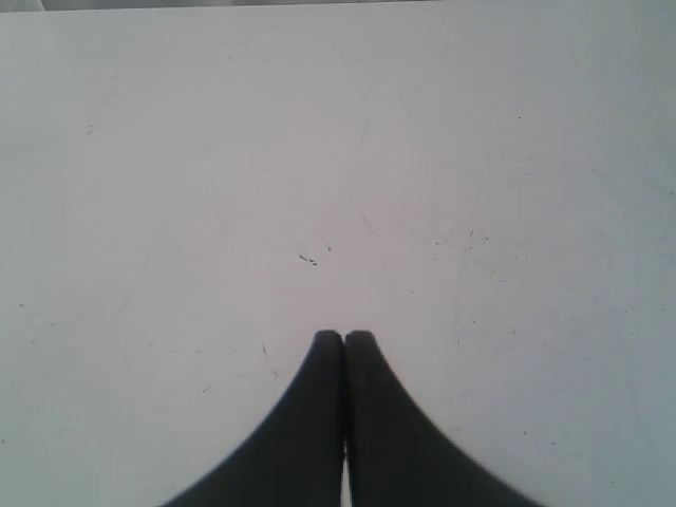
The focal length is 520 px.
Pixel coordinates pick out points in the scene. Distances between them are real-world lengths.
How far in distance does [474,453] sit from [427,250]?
0.126 metres

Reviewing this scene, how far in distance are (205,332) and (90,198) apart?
158mm

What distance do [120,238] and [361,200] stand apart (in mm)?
161

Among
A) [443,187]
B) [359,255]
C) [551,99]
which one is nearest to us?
[359,255]

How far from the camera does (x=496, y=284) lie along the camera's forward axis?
30.0cm

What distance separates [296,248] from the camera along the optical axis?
0.326 m

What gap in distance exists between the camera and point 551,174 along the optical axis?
379mm

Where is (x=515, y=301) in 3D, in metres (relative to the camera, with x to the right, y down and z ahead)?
(0.100, 0.040, 0.291)

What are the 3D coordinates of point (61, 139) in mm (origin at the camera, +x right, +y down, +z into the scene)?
(-225, -74, 431)

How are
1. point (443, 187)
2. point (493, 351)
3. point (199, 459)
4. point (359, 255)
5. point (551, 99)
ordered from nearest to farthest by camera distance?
point (199, 459), point (493, 351), point (359, 255), point (443, 187), point (551, 99)

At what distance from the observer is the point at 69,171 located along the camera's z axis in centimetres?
39.6

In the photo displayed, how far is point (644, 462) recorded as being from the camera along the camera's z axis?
0.738 ft

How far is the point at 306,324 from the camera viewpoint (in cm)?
28.1

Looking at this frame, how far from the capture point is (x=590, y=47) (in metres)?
0.545

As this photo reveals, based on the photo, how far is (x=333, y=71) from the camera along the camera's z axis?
20.38 inches

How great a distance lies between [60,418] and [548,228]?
0.964ft

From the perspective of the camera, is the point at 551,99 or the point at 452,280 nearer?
the point at 452,280

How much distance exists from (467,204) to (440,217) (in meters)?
0.024

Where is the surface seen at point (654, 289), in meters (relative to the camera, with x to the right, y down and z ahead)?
(0.179, 0.034, 0.296)

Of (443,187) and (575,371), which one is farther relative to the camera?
(443,187)

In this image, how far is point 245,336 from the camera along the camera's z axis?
27.7cm

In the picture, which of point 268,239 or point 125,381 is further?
point 268,239
